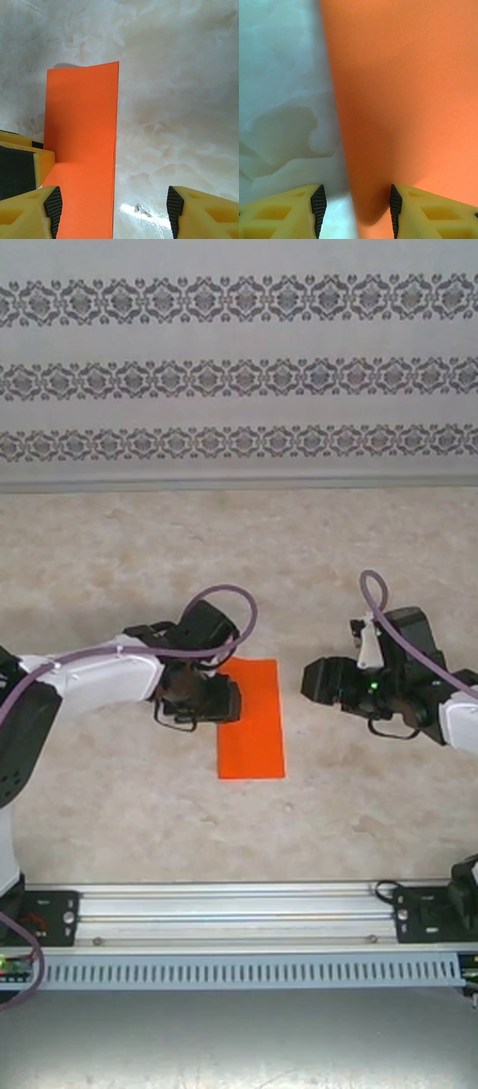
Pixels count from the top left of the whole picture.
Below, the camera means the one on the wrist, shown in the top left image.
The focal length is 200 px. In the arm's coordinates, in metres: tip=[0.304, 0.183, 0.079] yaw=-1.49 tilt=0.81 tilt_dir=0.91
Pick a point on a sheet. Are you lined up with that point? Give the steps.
Sheet: at (81, 139)
Going straight down, the gripper lands at: (170, 172)
Gap right in the picture: about -0.093 m
Gap up in the picture: about 0.024 m
Picture right, in the arm's axes = (cos(yaw), sin(yaw)) = (cos(-1.49), sin(-1.49)) = (0.081, -0.997)
Picture up, in the arm's axes = (-sin(yaw), cos(yaw)) = (0.997, 0.081)
Move = gap right * picture right + gap up * picture up = -0.093 * (0.081, -0.997) + 0.024 * (0.997, 0.081) = (0.016, 0.095) m
New position = tip + move = (0.304, 0.183) + (0.016, 0.095) = (0.320, 0.278) m
Distance to move = sqrt(0.016^2 + 0.095^2) = 0.096 m
Lined up (within 0.02 m)? 0.096 >= 0.02, so no
